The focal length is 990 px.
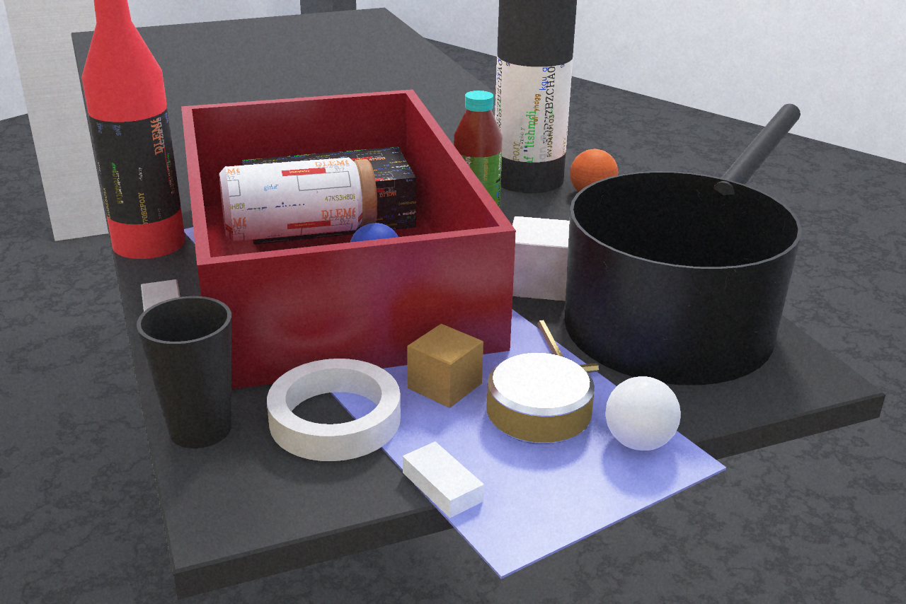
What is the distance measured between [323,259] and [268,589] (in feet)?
2.980

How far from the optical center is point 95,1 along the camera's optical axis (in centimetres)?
92.9

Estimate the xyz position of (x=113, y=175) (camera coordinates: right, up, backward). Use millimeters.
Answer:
(-339, 127, -991)

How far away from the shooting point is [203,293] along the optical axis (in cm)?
78.2

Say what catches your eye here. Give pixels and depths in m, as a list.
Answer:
- can (540, 398): 0.766 m
- ball (592, 167): 1.150 m

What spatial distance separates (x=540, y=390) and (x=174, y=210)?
1.554 feet

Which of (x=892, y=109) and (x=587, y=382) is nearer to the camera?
(x=587, y=382)

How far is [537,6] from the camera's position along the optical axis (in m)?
1.082

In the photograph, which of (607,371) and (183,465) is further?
(607,371)

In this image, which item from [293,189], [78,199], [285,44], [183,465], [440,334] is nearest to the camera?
[183,465]

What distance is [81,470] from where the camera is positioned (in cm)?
178.1

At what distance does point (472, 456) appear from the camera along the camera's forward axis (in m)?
0.759

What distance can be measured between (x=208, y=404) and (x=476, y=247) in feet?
0.824

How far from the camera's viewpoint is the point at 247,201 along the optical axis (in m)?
0.941

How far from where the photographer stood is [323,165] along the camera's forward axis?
3.186ft

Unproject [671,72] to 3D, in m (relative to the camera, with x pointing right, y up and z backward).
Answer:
(0.778, 0.818, -3.531)

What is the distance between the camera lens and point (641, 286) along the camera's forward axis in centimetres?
81.3

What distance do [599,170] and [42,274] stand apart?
1721 millimetres
